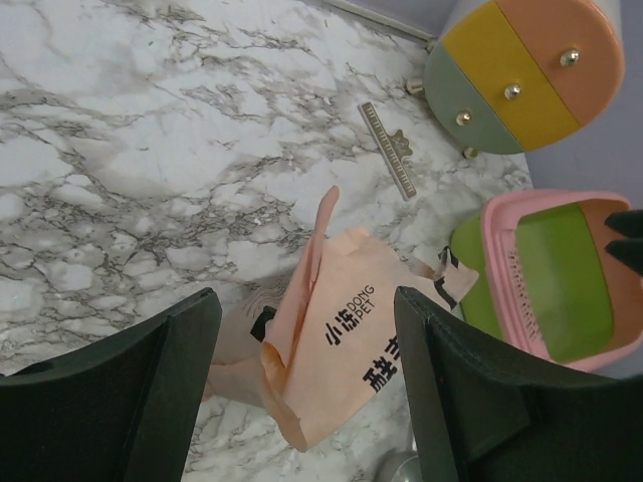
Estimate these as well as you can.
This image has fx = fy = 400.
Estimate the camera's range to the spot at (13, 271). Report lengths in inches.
Around 11.3 inches

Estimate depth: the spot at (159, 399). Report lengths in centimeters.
Around 9.3 centimeters

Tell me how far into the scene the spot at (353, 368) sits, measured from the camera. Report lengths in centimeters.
Around 21.5 centimeters

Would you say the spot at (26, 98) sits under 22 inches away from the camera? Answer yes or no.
Yes

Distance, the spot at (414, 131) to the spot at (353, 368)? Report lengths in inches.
Around 18.9 inches

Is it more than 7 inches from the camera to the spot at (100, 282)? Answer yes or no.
Yes

